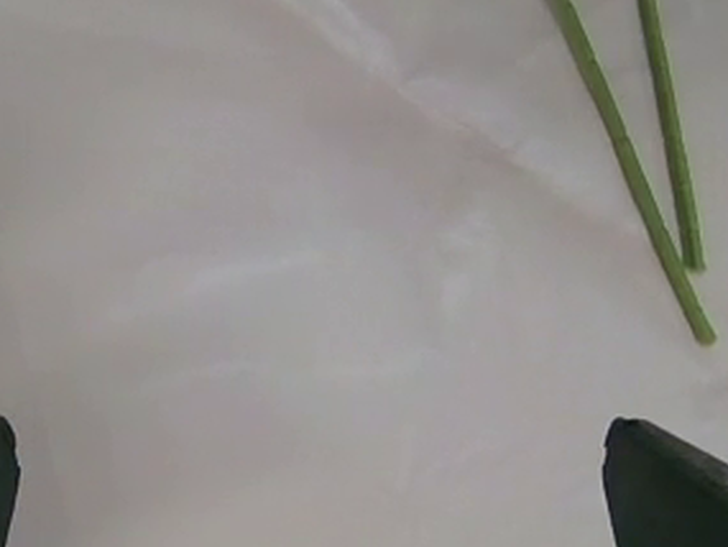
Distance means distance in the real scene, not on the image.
Judging from the image, how far is pixel <517, 387> from pixel <149, 126>? 6.2 inches
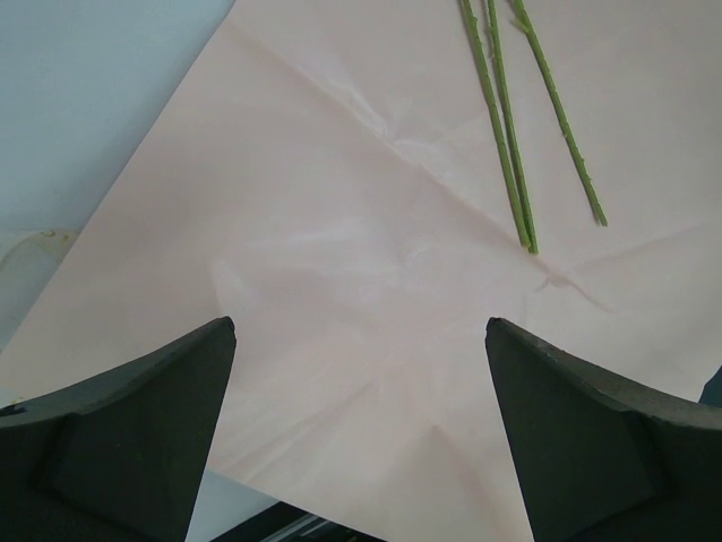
Judging from the image, how far is pixel <123, 187> from pixel <56, 342>? 4.4 inches
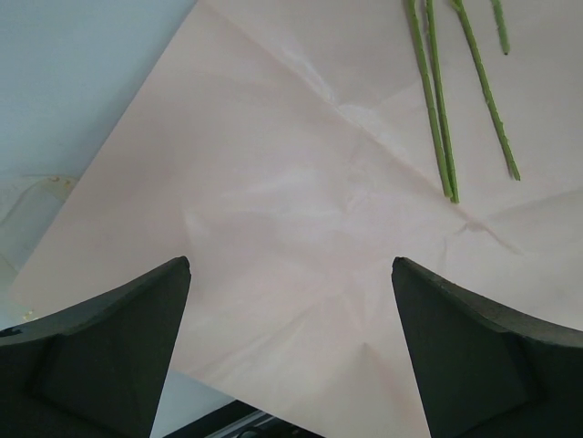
Judging from the image, how far is pixel <475, 26> from pixel <33, 205>? 16.1 inches
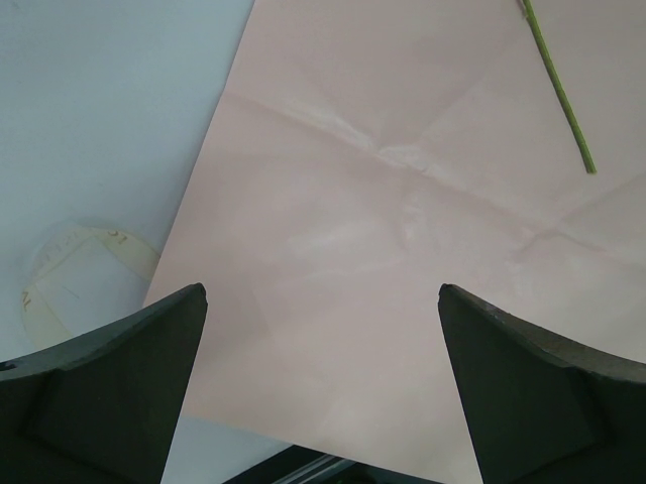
Judging from the image, how far is pixel <125, 54> from pixel <129, 202>? 4.3 inches
